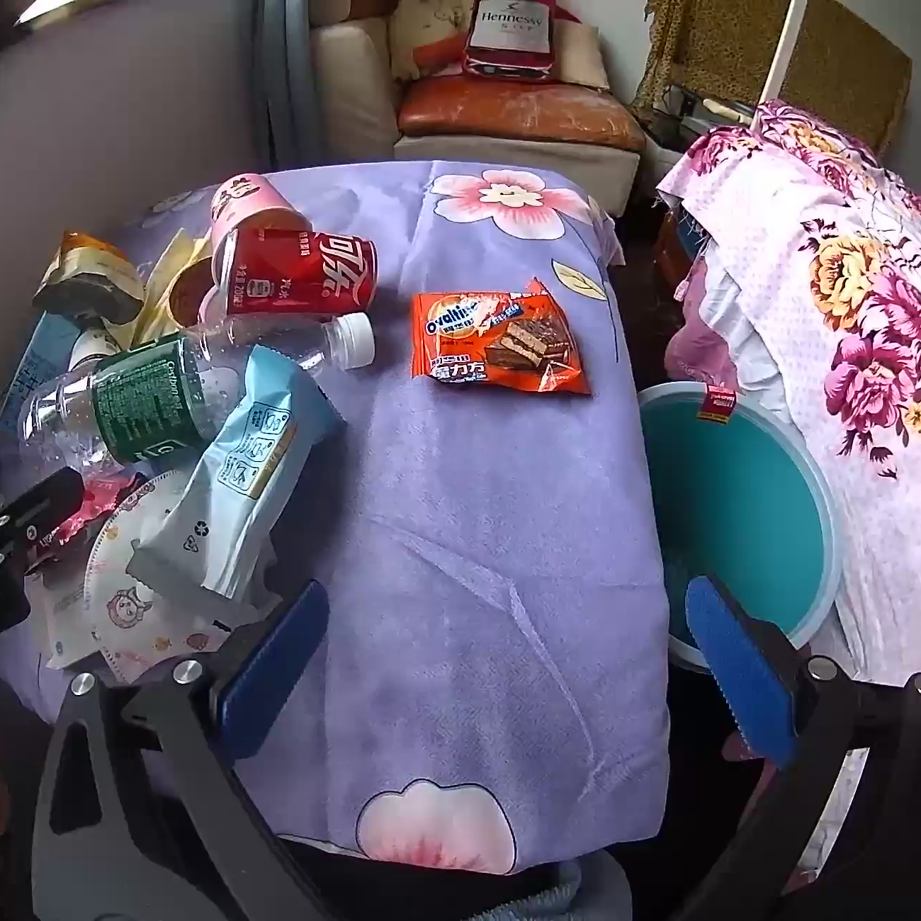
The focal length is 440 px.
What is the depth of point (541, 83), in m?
0.947
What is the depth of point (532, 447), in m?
0.233
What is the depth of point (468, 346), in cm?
23.9
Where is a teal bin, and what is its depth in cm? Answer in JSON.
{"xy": [829, 525], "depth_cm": 29.0}
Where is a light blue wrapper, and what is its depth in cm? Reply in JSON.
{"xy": [252, 468], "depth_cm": 16.8}
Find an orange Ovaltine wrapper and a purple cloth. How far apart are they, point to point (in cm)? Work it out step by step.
Orange Ovaltine wrapper: at (500, 344), depth: about 24.3 cm
Purple cloth: at (486, 511), depth: about 21.1 cm
Offset in the image plane: about 9.1 cm
Depth offset = 24.3 - 21.1 = 3.2 cm
Straight-line distance = sqrt(offset in the image plane^2 + depth offset^2) = sqrt(9.1^2 + 3.2^2) = 9.6 cm
